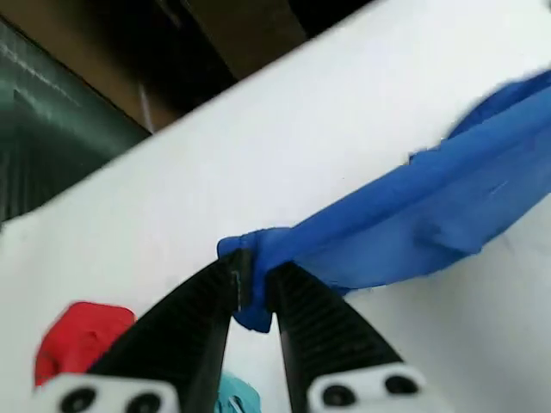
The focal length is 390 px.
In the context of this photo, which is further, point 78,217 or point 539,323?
point 78,217

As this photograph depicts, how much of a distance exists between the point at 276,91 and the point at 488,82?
24.7 cm

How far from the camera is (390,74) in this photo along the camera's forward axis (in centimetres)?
45.5

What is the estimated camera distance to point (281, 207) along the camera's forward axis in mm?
444

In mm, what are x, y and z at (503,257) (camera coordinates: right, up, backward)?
(196, -44, -334)

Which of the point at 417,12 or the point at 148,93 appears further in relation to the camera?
the point at 148,93

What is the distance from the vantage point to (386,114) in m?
0.44

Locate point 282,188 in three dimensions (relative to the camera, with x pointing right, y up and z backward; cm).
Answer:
(0.9, 2.1, -45.3)

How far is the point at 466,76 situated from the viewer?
417mm

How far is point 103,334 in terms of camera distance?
1.343 feet

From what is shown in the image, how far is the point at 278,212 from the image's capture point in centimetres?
44.3

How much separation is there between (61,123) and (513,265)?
3.943ft

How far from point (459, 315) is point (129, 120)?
55.90 inches

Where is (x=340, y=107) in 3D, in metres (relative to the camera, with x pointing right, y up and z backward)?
(0.079, 0.119, -0.466)

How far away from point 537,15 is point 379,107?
0.19m

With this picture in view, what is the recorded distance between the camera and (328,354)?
0.09 metres

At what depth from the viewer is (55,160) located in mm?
1075

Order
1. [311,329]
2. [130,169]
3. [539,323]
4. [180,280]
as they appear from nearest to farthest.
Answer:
[311,329]
[539,323]
[180,280]
[130,169]

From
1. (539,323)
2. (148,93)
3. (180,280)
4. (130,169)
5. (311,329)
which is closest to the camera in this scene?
(311,329)

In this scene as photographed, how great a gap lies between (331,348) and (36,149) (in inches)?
45.15

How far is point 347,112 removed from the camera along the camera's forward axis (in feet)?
1.51

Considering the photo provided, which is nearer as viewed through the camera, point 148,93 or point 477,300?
point 477,300

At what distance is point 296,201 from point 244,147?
11.4cm
